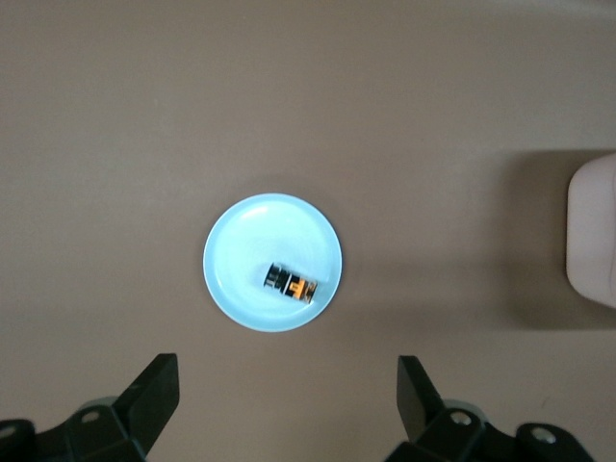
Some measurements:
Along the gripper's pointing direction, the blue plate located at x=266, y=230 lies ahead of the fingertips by 35.6 cm.
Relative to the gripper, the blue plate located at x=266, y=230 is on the left.
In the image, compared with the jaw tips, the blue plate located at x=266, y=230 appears higher.
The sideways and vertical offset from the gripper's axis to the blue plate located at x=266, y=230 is 5.2 cm to the left and 3.8 cm up.
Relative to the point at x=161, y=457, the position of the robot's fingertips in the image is higher.
